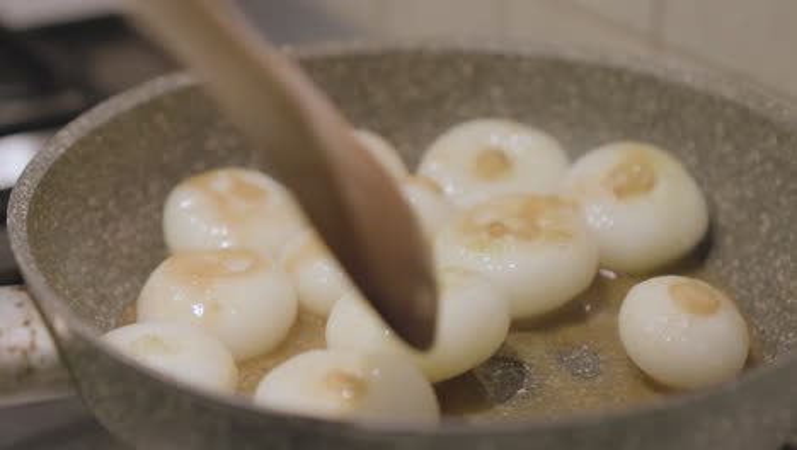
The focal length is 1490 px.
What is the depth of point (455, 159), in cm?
55.1
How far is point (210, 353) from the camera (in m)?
0.453
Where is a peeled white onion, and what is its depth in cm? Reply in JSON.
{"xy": [349, 389], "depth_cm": 41.5}
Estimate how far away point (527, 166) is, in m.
0.544
